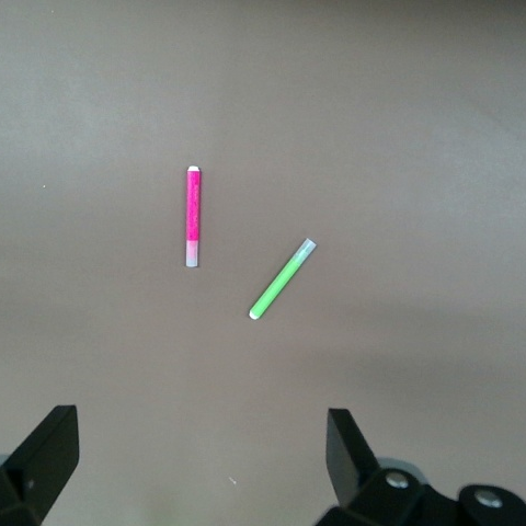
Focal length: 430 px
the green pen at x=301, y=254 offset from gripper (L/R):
right by 104 millimeters
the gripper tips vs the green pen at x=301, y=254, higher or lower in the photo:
lower
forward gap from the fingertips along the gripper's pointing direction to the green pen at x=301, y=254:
408 millimeters
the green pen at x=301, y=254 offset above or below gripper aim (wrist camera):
up by 26 millimeters
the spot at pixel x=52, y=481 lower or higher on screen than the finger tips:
lower
